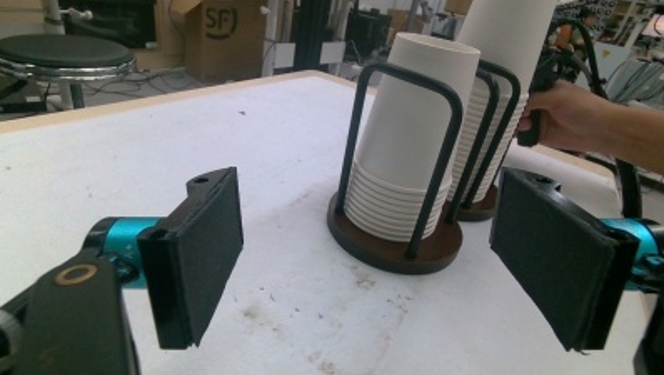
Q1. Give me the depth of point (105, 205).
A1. about 26.0cm

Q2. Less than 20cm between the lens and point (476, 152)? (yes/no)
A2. no

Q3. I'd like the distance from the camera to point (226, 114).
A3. about 44.5cm

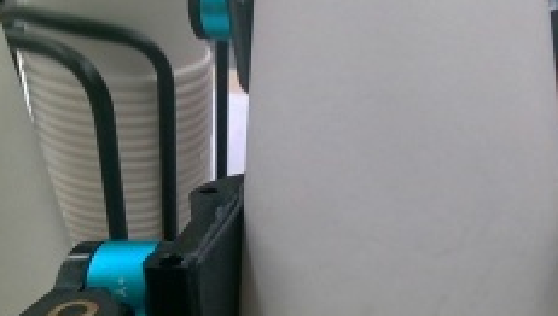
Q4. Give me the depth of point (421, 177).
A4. about 8.4cm

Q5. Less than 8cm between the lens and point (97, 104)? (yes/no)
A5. no

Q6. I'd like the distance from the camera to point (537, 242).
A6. about 8.2cm

